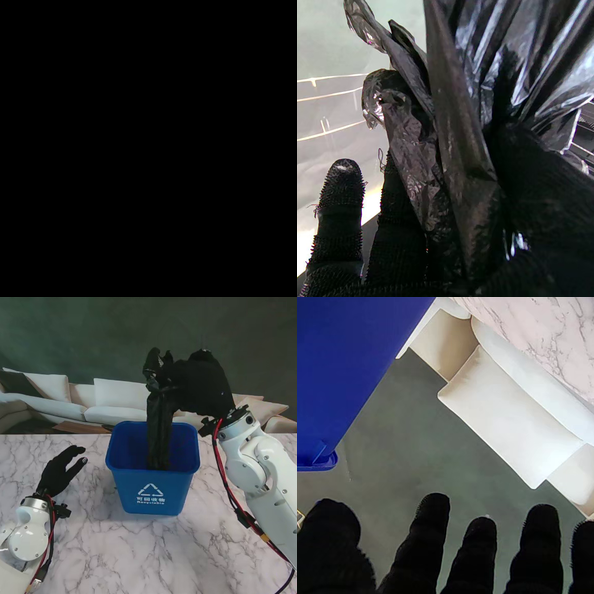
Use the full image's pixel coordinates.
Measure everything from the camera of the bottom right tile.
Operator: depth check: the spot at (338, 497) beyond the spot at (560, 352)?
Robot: yes
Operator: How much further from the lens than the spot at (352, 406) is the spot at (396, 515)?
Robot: 427 mm
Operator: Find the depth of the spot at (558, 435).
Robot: 595 mm
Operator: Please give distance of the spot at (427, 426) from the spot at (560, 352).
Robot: 361 mm
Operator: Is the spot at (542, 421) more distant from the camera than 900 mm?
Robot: no
